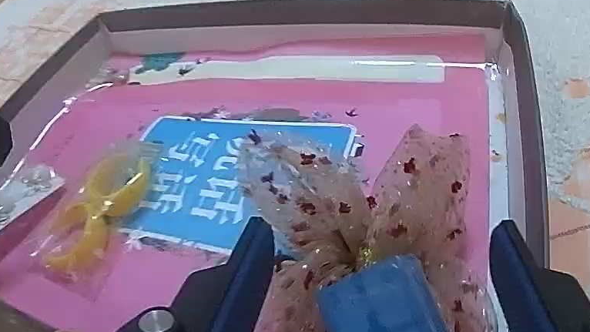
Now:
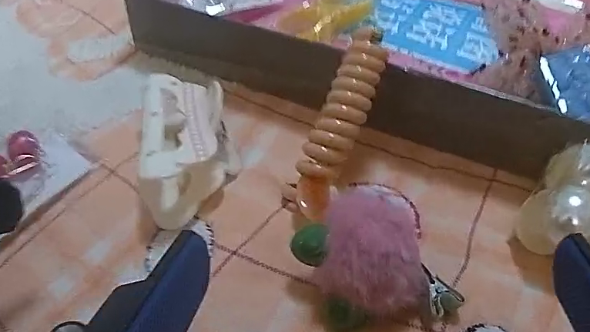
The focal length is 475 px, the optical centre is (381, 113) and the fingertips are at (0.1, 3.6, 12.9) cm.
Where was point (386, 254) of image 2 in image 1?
out of view
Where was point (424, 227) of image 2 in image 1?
out of view
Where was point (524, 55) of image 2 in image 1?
[315, 256]
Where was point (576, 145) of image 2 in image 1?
out of view
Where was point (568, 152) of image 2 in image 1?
out of view
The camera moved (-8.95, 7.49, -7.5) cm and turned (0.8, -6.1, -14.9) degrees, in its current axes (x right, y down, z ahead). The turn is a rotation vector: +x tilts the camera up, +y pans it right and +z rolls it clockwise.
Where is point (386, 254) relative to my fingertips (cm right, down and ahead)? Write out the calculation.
Same point in image 1: out of view, so can't triangulate
Depth by eye ≈ 13.3 cm
Right of the camera ≈ 0.2 cm
Down from the camera ≈ 4.1 cm
Offset = (right, down, depth) − fingertips = (0.2, 4.1, 13.3) − (0.1, 3.6, 12.9) = (0.1, 0.5, 0.4) cm
Would closing now pinch that exact spot? yes
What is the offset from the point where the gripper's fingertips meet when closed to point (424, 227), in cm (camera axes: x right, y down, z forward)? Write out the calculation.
Same point in image 1: out of view, so can't triangulate
Depth by eye ≈ 17.9 cm
Right of the camera = (x − centre x) × depth / focal length = (424 − 381) × 17.9 / 475 = 1.6 cm
Down from the camera = (y − centre y) × depth / focal length = (227 − 113) × 17.9 / 475 = 4.3 cm
Offset = (right, down, depth) − fingertips = (1.6, 4.3, 17.9) − (0.1, 3.6, 12.9) = (1.5, 0.7, 5.0) cm
Would closing now pinch that exact spot? no
